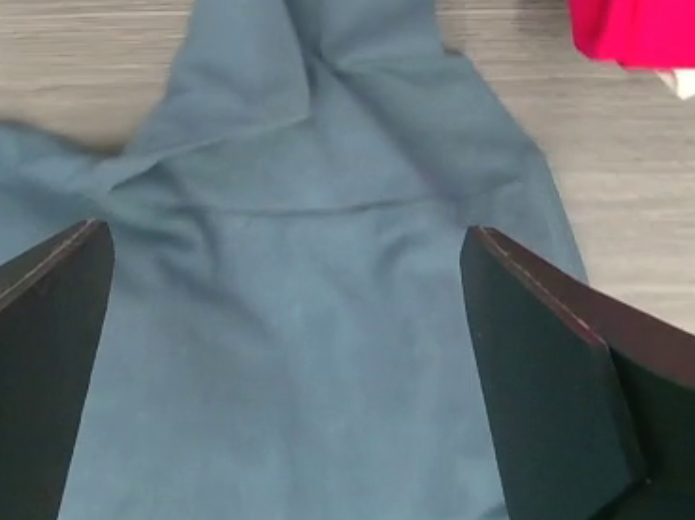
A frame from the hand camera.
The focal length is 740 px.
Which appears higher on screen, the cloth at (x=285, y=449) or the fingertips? The fingertips.
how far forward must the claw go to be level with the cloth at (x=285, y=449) About 1.3 in.
